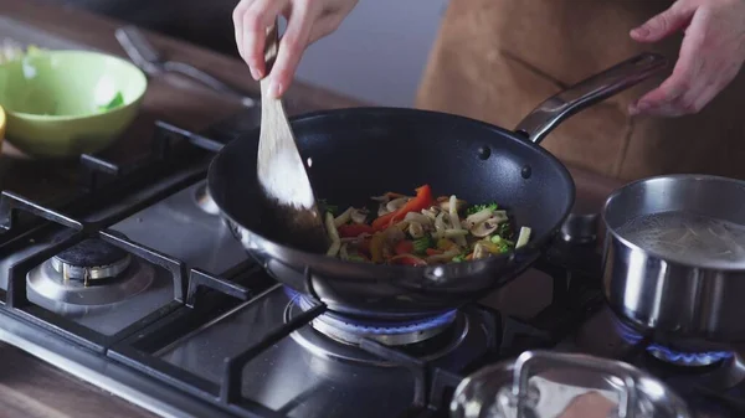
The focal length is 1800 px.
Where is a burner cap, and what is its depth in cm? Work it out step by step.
Pixel: (91, 261)
Endpoints: (52, 263), (129, 258)
Span in the image = √((129 − 52)² + (263 − 258)²) = 77 px
Actual span ≈ 6.6 cm
Depth = focal length × actual span / span in the image = 1800 × 6.6 / 77 = 154.3 cm
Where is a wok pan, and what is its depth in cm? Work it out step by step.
Pixel: (409, 165)
Endpoints: (237, 236), (666, 61)
Span in the image = √((666 − 237)² + (236 − 61)²) = 463 px
Actual span ≈ 41.1 cm
Depth = focal length × actual span / span in the image = 1800 × 41.1 / 463 = 159.8 cm
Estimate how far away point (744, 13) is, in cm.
168.3
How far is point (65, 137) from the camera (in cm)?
172.1
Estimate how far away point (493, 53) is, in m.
2.022
